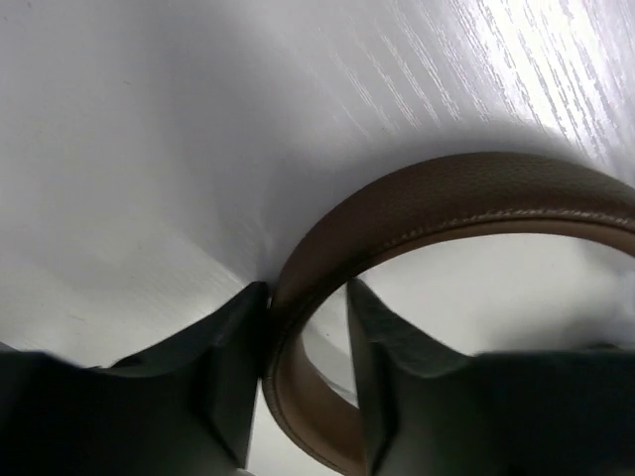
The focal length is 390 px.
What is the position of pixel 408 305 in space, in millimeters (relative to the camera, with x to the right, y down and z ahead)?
(34, 24, 151)

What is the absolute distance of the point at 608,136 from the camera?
0.364 feet

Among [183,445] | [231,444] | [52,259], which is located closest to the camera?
[183,445]

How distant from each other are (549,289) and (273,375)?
107 millimetres

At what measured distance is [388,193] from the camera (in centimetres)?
10.9

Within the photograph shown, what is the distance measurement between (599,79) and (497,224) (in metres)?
0.050

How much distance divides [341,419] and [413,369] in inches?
5.01

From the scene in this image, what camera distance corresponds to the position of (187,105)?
0.108 meters

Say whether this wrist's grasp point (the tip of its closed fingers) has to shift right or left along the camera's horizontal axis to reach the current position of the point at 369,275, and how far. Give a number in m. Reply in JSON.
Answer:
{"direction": "right", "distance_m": 0.024}

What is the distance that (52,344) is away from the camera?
0.552 feet

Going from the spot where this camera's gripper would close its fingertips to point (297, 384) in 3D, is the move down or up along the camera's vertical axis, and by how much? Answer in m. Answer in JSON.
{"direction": "down", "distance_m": 0.040}

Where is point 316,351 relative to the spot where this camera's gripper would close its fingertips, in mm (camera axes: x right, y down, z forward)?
(4, 30, 18)

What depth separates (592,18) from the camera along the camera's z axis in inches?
3.70

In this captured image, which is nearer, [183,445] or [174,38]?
[183,445]

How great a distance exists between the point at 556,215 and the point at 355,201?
0.173 feet

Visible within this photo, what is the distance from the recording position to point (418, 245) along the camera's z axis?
101 mm

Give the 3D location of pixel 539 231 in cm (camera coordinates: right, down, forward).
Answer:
(5.6, -0.3, 9.8)

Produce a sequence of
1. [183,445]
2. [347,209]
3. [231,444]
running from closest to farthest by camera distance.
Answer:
1. [183,445]
2. [231,444]
3. [347,209]

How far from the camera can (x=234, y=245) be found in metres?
0.135

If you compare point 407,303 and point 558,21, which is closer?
point 558,21

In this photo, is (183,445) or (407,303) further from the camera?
(407,303)

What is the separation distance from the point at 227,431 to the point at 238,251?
0.206ft

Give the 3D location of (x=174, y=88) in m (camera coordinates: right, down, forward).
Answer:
(-0.040, -0.042, 0.105)

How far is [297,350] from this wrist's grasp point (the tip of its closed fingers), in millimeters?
26

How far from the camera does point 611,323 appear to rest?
0.511ft

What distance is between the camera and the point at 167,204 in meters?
0.126

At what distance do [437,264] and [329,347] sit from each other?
6.0cm
